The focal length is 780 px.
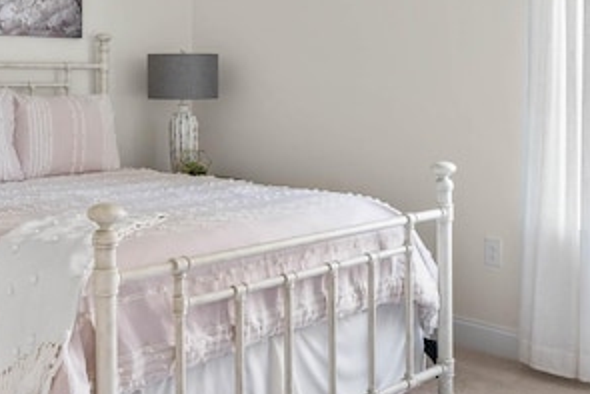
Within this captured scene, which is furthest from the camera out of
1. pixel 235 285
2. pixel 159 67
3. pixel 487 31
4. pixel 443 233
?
pixel 159 67

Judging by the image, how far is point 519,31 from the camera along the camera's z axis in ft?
10.5

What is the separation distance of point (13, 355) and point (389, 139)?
88.3 inches

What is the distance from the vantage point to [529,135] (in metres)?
3.15

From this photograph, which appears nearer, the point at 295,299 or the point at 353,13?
the point at 295,299

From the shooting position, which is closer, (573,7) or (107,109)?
(573,7)

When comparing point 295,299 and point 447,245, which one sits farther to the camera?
point 447,245

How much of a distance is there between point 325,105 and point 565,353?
1.57m

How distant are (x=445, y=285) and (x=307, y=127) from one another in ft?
4.76

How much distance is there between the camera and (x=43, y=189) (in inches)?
121

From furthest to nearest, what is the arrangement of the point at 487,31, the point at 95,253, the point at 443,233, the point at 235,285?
the point at 487,31, the point at 443,233, the point at 235,285, the point at 95,253

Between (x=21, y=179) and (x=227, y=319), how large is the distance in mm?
1608

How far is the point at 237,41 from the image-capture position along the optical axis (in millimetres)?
4313

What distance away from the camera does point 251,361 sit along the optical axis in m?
2.31

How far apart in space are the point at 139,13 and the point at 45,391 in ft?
9.56

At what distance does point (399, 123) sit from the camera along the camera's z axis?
12.0ft

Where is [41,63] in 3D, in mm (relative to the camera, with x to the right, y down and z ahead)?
(-1285, -674, 3804)

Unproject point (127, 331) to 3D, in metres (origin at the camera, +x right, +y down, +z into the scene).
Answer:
(-0.42, 0.33, 1.94)

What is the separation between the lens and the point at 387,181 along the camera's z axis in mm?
3730

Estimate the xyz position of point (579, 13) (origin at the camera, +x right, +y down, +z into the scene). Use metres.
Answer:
(1.06, -0.69, 2.95)

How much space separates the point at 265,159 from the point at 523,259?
5.01 feet

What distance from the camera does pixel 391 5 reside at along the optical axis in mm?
3601

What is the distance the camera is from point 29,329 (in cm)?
184
